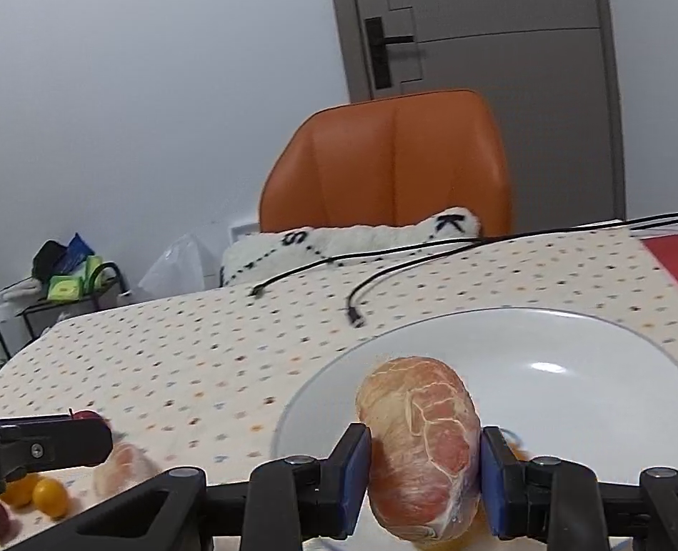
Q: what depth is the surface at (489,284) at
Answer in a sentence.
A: Measured from the camera, the surface at (489,284) is 45.6 centimeters away.
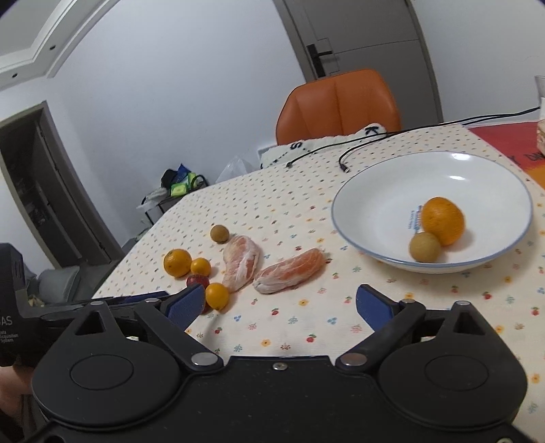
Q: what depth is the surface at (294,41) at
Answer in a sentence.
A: Measured from the camera, the surface at (294,41) is 134.5 centimeters away.
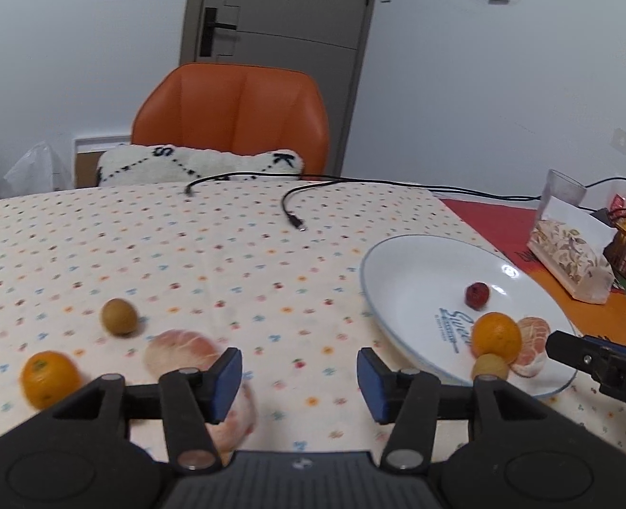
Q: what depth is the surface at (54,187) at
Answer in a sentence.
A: Measured from the camera, the surface at (54,187) is 118.4 centimeters away.
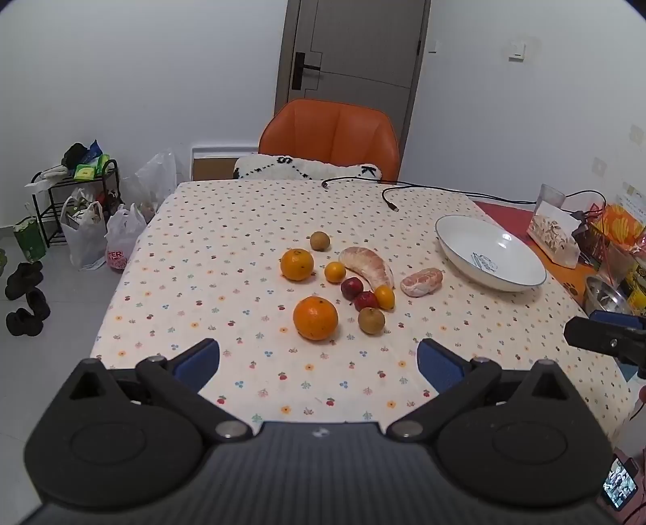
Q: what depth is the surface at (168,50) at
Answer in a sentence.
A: Measured from the camera, the surface at (168,50) is 120.4 centimeters away.
